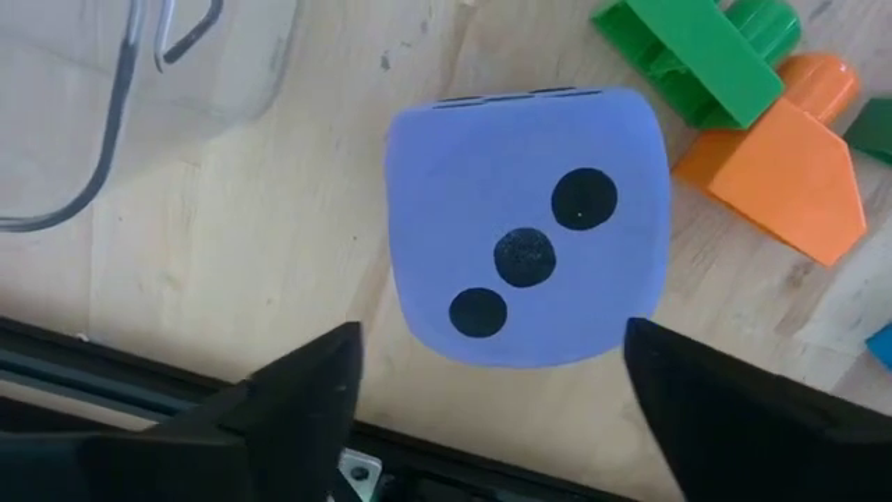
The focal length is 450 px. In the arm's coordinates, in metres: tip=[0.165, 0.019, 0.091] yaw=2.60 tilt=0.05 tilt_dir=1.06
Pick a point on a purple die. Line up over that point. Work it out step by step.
Purple die: pixel (527, 222)
Going straight down, the gripper lands at: (485, 297)
Error right in the image: about 0.010 m
Error up in the image: about 0.021 m
Image right, in the arm's axes = (cos(yaw), sin(yaw)) = (cos(2.60), sin(2.60)) = (-0.857, 0.516)
Image up, in the arm's axes = (-sin(yaw), cos(yaw)) = (-0.516, -0.857)
Move = error right * image right + error up * image up = 0.010 * (-0.857, 0.516) + 0.021 * (-0.516, -0.857) = (-0.019, -0.013) m
Target = tip + move = (0.165, 0.019) + (-0.019, -0.013) = (0.146, 0.006) m
Distance to move = sqrt((-0.019)^2 + (-0.013)^2) = 0.023 m
Lined up before moving (within 0.02 m)? 0.023 >= 0.02, so no
